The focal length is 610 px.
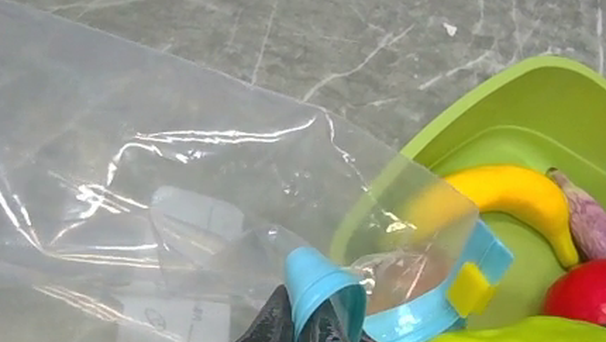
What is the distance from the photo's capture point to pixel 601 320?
1.160 ft

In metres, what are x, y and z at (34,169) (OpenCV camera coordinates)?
(-0.157, 0.000, 0.364)

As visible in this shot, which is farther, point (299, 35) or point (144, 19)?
point (299, 35)

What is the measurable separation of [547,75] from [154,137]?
0.871 ft

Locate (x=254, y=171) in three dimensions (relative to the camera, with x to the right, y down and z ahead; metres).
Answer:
(-0.032, 0.001, 0.407)

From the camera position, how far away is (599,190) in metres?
0.45

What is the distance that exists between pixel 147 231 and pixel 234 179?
0.218 feet

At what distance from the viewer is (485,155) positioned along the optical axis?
0.45m

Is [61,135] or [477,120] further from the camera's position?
[477,120]

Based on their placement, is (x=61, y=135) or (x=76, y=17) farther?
(x=76, y=17)

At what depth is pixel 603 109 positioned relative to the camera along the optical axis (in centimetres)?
42.1

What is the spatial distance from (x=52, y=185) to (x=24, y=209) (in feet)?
0.07

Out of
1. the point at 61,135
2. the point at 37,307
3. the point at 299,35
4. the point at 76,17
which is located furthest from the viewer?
the point at 299,35

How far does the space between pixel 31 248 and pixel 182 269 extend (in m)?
0.08

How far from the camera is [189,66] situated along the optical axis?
421mm

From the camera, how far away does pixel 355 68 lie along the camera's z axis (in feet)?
1.51

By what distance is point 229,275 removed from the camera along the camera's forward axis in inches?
14.65

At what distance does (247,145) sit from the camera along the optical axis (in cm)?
41.3

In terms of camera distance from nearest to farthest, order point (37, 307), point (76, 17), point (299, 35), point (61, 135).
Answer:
point (37, 307), point (61, 135), point (76, 17), point (299, 35)

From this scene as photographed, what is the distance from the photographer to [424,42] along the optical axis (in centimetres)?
49.0

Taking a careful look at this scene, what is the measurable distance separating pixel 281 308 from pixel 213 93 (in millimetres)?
313

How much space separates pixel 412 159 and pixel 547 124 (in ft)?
0.54

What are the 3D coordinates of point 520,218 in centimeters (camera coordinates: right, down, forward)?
(15.8, 3.5, 43.3)
